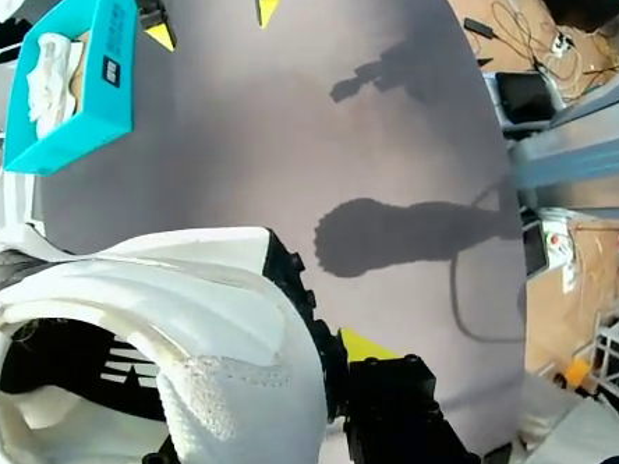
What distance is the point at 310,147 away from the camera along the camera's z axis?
437mm

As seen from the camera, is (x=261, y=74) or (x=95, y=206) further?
(x=95, y=206)

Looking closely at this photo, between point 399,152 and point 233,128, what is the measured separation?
265 mm

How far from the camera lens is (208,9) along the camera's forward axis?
1.422 ft

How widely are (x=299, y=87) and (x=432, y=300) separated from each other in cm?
40.5

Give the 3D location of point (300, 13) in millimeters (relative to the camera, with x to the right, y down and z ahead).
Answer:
(-18, -391, 423)

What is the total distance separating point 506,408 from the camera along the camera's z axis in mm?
438

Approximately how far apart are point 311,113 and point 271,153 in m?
0.09

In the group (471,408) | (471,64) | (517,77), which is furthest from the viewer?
(517,77)

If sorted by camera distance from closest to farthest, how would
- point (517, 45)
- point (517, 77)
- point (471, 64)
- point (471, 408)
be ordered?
point (471, 64), point (471, 408), point (517, 77), point (517, 45)

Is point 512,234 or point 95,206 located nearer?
point 512,234

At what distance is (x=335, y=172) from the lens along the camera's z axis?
436mm

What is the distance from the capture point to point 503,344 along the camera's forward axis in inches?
17.00

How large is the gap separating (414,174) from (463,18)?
4.516 feet

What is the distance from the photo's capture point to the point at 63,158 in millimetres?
434

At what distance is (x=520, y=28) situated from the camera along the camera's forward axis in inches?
41.44

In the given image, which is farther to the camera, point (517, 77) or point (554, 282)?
point (554, 282)

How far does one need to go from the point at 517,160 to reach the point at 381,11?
642mm

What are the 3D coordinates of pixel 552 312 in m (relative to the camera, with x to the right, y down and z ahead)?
(1.330, 0.467, 1.167)

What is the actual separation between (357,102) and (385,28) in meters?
0.16

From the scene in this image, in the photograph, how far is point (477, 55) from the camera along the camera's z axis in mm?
1096

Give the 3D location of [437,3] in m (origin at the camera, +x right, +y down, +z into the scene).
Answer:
(0.246, -0.436, 0.400)

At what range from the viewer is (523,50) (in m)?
1.07
